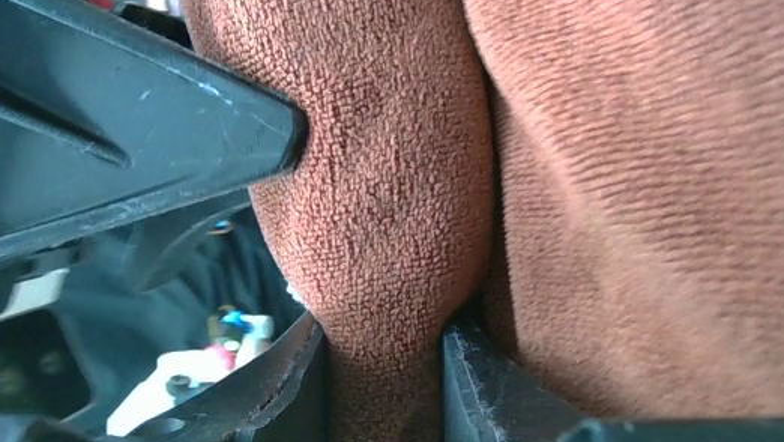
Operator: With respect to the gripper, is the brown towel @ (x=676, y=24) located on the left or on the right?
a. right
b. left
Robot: a
